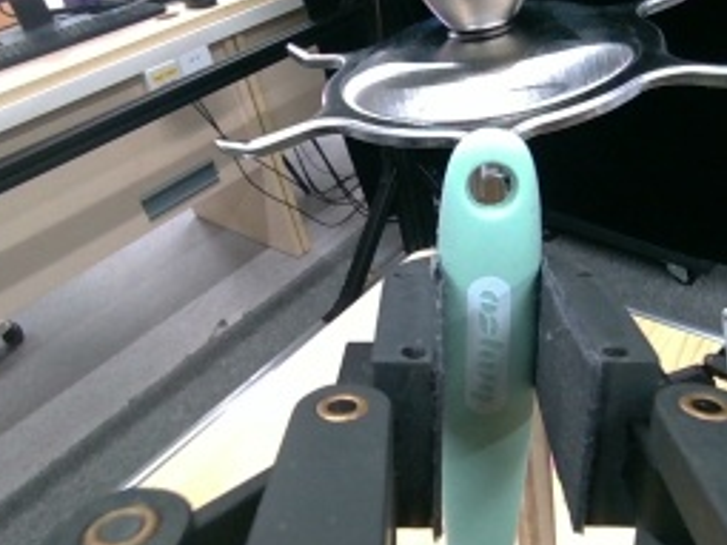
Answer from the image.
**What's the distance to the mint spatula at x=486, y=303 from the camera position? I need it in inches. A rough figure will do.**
Roughly 4 in.

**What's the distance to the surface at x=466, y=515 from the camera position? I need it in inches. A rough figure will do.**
Roughly 6 in.

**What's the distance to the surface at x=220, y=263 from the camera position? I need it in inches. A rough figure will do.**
Roughly 82 in.

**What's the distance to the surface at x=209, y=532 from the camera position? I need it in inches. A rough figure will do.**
Roughly 3 in.

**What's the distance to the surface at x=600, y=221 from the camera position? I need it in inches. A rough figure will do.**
Roughly 63 in.

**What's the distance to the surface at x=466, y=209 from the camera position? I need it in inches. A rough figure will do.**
Roughly 4 in.

